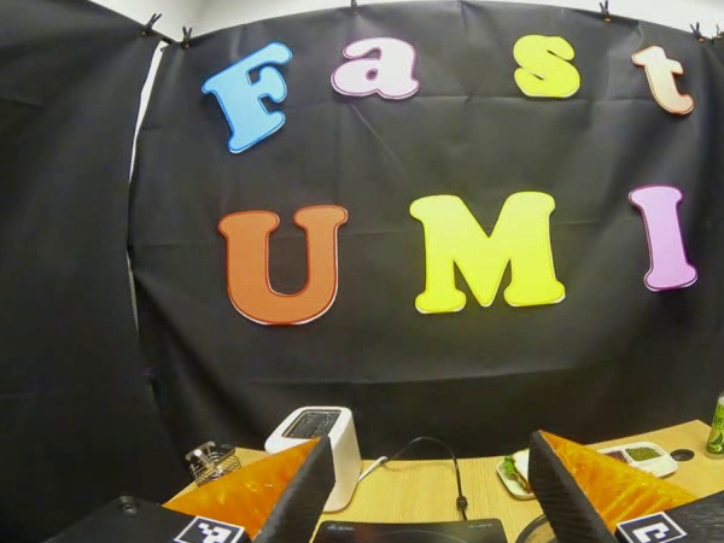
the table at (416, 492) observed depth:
23.3 in
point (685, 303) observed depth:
26.9 in
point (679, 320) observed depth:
27.0 in
